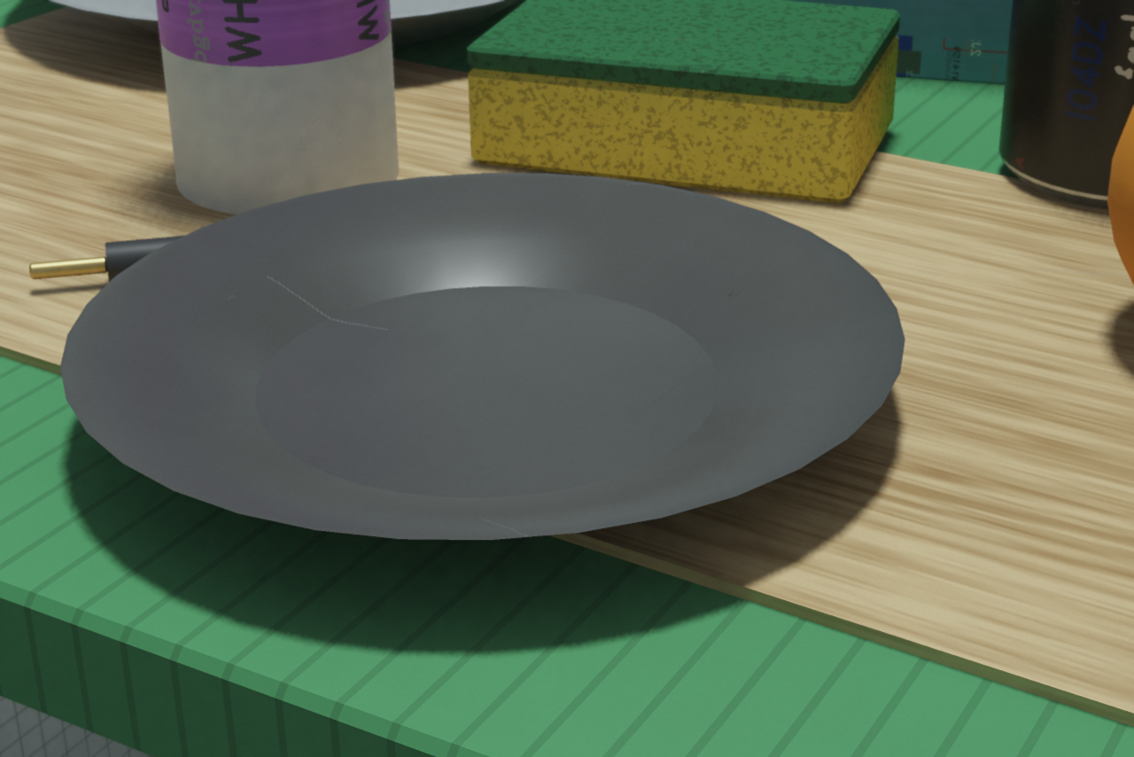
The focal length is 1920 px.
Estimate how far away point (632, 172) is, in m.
0.511
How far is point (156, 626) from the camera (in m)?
0.334
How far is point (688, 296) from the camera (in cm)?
43.0
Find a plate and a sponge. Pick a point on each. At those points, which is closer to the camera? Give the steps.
Plate: pixel (482, 356), depth ~ 41.2 cm
Sponge: pixel (687, 92), depth ~ 49.7 cm
Depths: 41.2 < 49.7
Answer: plate
